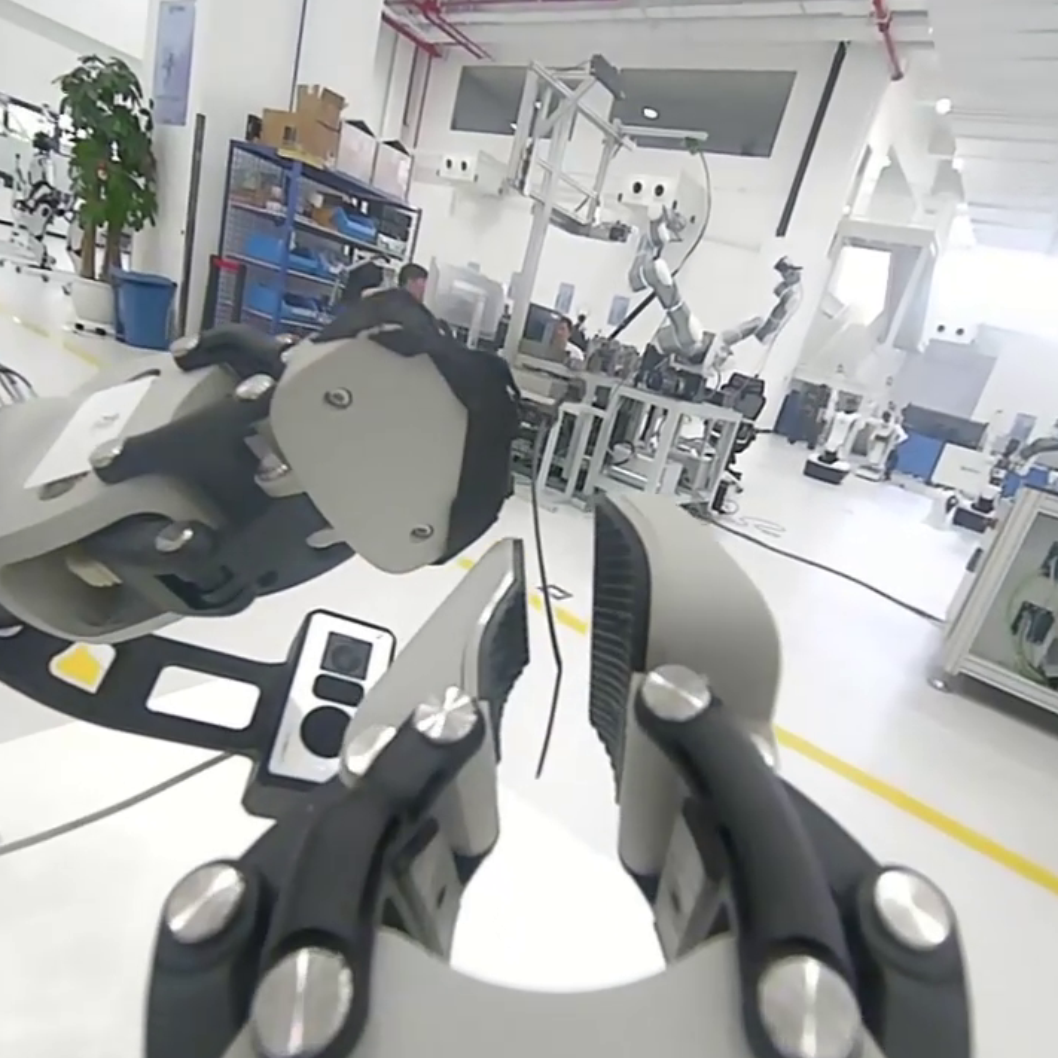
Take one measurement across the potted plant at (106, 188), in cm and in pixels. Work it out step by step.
Physical span ≈ 48.4 cm
Opposite edges: (72, 191), (155, 184)
Span in pixels = sqrt((155 - 72)^2 + (191 - 184)^2) = 83 px
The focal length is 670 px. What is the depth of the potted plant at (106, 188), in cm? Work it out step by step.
Depth = focal length * physical span / span in pixels = 670 * 48.4 / 83 = 390.7 cm
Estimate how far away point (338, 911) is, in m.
0.064
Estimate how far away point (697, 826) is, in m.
0.077
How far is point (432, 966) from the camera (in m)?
0.062
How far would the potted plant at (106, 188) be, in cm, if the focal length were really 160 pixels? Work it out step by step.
Depth = focal length * physical span / span in pixels = 160 * 48.4 / 83 = 93.3 cm
